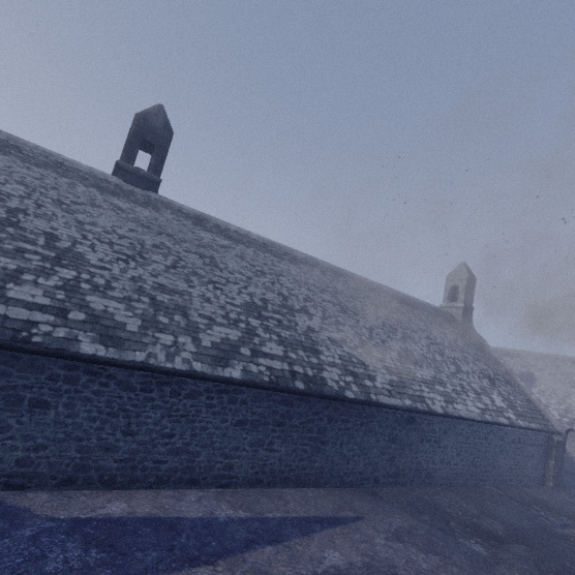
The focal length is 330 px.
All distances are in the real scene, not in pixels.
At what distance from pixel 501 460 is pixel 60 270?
64.1 feet

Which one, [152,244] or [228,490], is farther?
[152,244]

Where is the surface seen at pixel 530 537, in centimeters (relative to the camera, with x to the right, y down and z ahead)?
(767, 793, 1049)

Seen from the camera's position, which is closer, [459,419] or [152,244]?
[152,244]

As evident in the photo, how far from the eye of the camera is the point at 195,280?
37.5 ft

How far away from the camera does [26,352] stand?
6.64m

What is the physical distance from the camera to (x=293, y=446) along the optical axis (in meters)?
9.95

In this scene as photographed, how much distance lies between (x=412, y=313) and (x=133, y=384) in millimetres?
16581

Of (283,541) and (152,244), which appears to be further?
(152,244)

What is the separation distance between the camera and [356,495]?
34.3 ft

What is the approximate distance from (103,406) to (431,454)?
39.7 ft

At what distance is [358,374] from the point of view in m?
12.2

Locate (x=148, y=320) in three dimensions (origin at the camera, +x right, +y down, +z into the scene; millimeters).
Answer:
(-3755, 895, 8864)

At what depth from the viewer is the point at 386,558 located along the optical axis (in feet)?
24.2

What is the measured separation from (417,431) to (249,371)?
25.1 feet

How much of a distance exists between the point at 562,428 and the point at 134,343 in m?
22.5

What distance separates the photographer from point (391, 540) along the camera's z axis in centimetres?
825

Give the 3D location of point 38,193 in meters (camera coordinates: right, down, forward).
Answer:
(-7.94, -2.97, 10.49)

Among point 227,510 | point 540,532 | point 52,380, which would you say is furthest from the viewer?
point 540,532

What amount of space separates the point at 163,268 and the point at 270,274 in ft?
16.2

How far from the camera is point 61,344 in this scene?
7.03 m

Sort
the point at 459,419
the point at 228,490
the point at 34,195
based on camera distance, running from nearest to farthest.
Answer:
the point at 228,490 < the point at 34,195 < the point at 459,419

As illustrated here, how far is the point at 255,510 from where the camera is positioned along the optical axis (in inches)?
319
